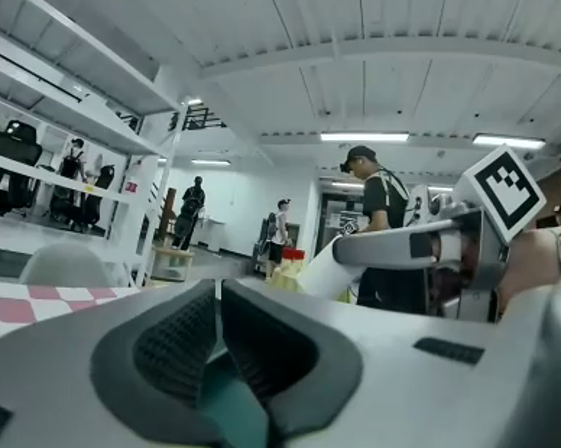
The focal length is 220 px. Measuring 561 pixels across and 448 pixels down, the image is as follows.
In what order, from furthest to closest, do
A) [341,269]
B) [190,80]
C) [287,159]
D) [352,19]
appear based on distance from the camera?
[287,159]
[190,80]
[352,19]
[341,269]

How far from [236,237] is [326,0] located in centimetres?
443.6

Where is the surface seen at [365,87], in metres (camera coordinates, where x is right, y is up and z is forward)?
(1.146, 1.613, 2.428)

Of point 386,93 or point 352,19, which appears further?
point 386,93

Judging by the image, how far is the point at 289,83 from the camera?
2.458 m

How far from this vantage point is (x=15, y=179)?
3.149 feet

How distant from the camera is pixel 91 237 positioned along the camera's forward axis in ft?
4.600

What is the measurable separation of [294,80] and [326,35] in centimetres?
76.0

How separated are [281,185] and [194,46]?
3330 mm

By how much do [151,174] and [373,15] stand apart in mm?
2488

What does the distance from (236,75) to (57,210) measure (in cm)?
277.9

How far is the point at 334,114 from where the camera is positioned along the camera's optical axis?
3124 mm

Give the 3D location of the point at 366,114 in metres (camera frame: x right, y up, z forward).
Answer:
(1.349, 1.533, 3.028)

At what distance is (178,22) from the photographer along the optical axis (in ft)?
4.698

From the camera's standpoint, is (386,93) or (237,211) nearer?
(386,93)

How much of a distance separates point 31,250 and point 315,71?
301.1cm

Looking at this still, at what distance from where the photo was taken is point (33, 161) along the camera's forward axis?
1.043 m

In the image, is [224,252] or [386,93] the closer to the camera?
[386,93]

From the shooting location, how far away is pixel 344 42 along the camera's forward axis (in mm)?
1715

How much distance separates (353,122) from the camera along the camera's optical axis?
3.280m

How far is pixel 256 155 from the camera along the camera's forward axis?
471.0cm

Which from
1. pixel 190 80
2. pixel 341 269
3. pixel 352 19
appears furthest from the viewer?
pixel 190 80

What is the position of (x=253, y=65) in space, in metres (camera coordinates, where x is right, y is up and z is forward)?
(-0.200, 1.672, 1.945)
